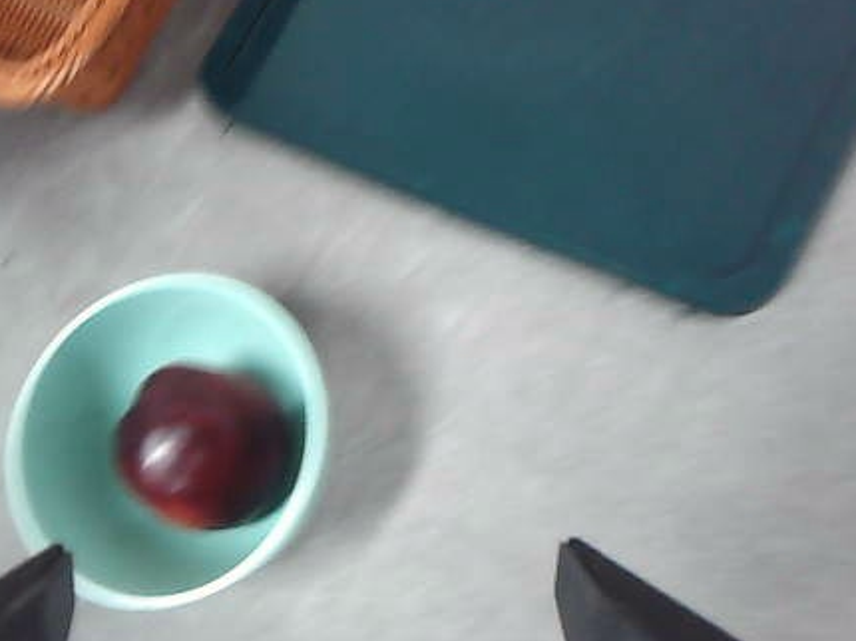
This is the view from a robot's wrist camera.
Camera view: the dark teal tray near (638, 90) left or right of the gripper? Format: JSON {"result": "right"}
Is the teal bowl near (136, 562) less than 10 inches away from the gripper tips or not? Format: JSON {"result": true}
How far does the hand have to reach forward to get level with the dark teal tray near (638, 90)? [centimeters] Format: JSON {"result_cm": 26.6}
